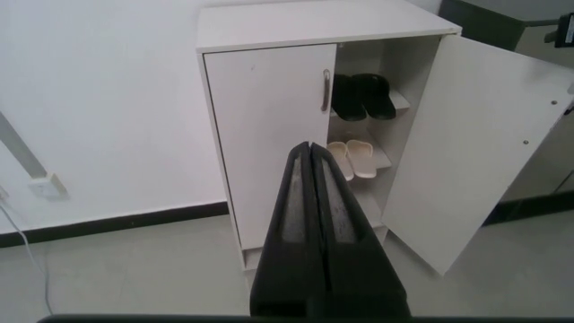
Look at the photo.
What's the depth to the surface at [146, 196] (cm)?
I'd say 103.3cm.
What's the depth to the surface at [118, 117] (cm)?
I'd say 82.7cm.
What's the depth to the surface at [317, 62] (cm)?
I'd say 54.5cm.
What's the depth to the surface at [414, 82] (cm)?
I'd say 72.2cm.
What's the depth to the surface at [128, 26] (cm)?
I'd say 68.8cm.
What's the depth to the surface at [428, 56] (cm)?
I'd say 65.3cm.
